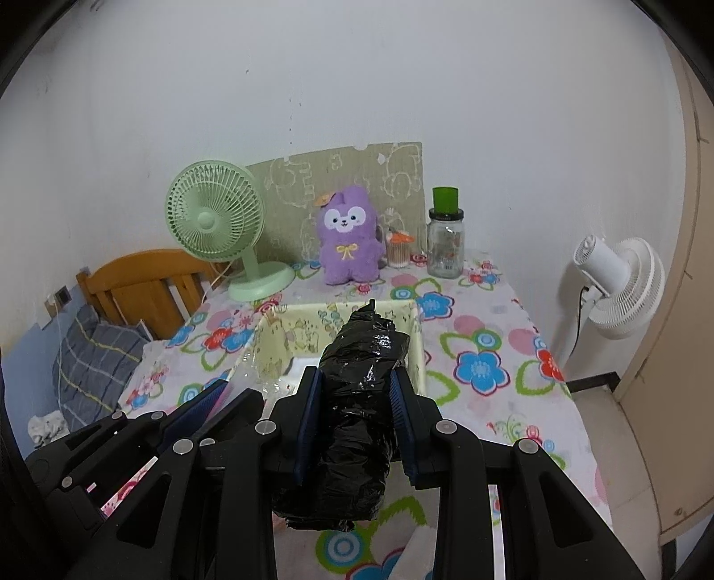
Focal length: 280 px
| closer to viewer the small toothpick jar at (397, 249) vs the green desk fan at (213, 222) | the green desk fan |
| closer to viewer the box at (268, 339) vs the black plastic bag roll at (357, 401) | the black plastic bag roll |
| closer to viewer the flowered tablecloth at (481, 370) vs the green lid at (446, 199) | the flowered tablecloth |
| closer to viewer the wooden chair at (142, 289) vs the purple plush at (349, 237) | the purple plush |
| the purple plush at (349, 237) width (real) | 13 centimetres |
